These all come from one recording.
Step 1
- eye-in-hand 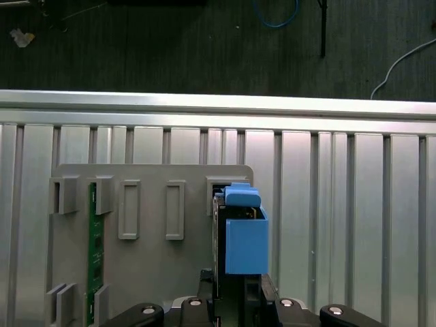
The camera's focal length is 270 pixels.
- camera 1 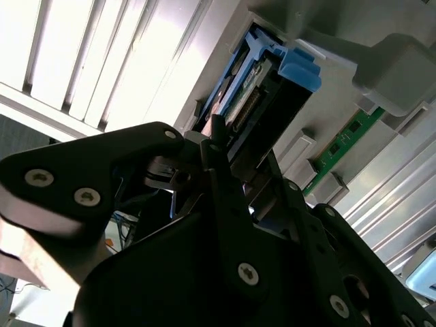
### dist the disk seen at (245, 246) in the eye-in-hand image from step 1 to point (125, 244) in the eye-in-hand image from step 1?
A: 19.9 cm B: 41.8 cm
A

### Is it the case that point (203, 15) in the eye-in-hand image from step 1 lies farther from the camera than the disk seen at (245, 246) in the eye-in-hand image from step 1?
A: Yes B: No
A

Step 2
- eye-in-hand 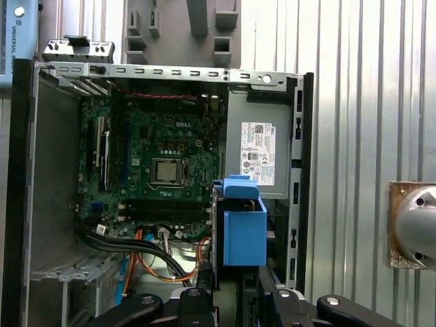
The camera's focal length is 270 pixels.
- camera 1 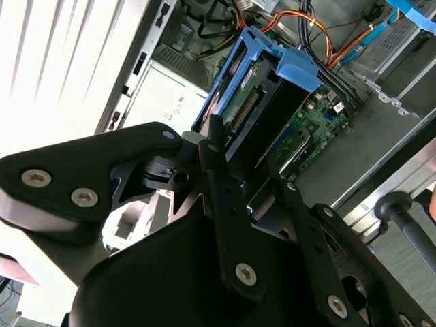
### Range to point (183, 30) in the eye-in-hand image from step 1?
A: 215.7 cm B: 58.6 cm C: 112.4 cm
C

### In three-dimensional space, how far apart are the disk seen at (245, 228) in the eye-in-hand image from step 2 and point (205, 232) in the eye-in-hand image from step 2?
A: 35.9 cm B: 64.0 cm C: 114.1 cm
A

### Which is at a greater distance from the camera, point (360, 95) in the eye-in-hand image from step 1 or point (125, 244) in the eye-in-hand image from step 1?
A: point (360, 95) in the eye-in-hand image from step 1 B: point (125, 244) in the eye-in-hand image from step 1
A

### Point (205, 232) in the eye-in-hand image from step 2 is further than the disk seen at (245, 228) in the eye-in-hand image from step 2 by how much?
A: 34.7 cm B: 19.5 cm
A

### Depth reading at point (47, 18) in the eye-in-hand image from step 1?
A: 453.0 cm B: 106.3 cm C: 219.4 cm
B

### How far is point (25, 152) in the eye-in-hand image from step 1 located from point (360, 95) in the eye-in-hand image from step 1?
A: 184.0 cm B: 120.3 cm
B

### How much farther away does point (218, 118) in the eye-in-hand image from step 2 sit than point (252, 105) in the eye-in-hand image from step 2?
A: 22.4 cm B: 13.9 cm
B

